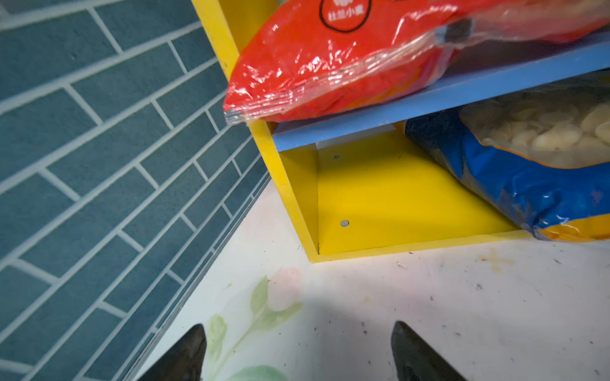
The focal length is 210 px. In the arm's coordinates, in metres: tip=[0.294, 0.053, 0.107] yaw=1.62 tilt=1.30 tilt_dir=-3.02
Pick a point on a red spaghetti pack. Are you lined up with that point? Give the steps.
Red spaghetti pack: at (335, 56)
Going straight down, the gripper lands: below the image
Offset right in the image ≈ 0.039 m
Offset up in the image ≈ 0.072 m
Image right, in the arm's axes = (cos(yaw), sin(yaw)) = (cos(1.62), sin(1.62)) = (-0.049, 0.999)
Image up, in the arm's axes = (-sin(yaw), cos(yaw)) = (-0.999, -0.049)
Move = offset right × image right + offset up × image up = 0.039 × (-0.049, 0.999) + 0.072 × (-0.999, -0.049) = (-0.074, 0.035) m
New position = tip + move = (0.294, 0.053) + (-0.074, 0.035) = (0.220, 0.088) m
Distance to move = √((-0.074)² + 0.035²) = 0.082 m
Lined up (within 0.02 m)? 0.082 ≥ 0.02, so no
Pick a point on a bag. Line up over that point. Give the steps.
Bag: at (524, 144)
Going straight down, the gripper lands: below the image
Offset right in the image ≈ 0.201 m
Offset up in the image ≈ 0.139 m
Image right, in the arm's axes = (cos(yaw), sin(yaw)) = (cos(1.62), sin(1.62)) = (-0.049, 0.999)
Image up, in the arm's axes = (-sin(yaw), cos(yaw)) = (-0.999, -0.049)
Move = offset right × image right + offset up × image up = 0.201 × (-0.049, 0.999) + 0.139 × (-0.999, -0.049) = (-0.149, 0.194) m
New position = tip + move = (0.294, 0.053) + (-0.149, 0.194) = (0.145, 0.247) m
Distance to move = √((-0.149)² + 0.194²) = 0.245 m
Already lined up (within 0.02 m)? 0.245 ≥ 0.02, so no
